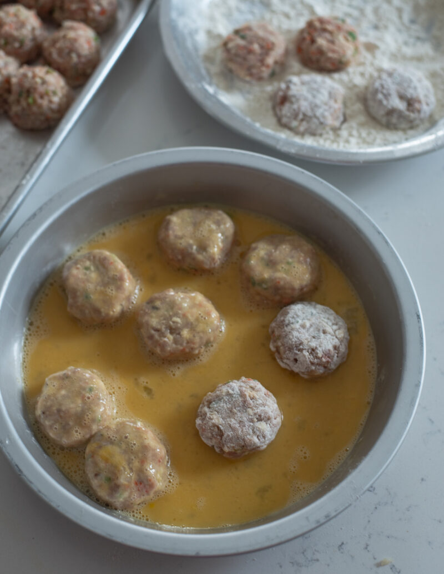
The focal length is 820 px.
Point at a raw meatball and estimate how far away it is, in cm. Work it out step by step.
Position in the image: (126, 465)
Endpoints: (117, 421), (134, 507)
Apparent size = sqrt((134 - 117)**2 + (507 - 421)**2) = 88 px
True size ~ 4.6 cm
Depth = focal length * true size / apparent size = 820 * 4.6 / 88 = 42.9 cm
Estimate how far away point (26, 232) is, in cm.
46.5
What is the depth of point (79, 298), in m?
0.471
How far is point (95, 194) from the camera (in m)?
0.484
